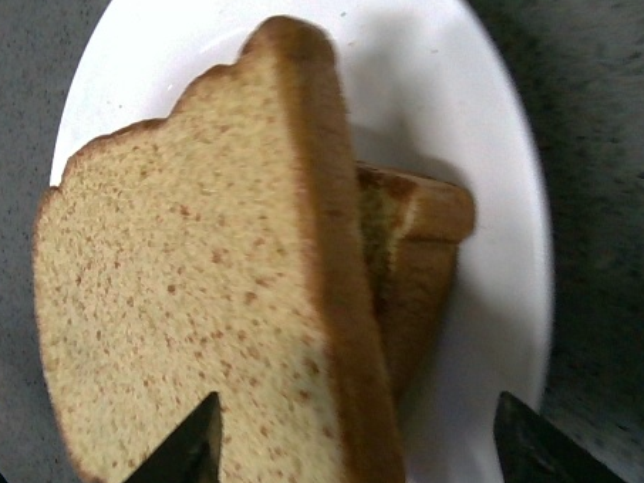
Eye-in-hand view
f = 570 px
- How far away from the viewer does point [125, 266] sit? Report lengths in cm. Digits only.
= 16.7
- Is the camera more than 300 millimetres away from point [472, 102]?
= nope
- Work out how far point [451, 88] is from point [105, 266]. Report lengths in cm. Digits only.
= 11.6
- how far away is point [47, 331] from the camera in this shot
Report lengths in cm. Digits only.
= 21.2
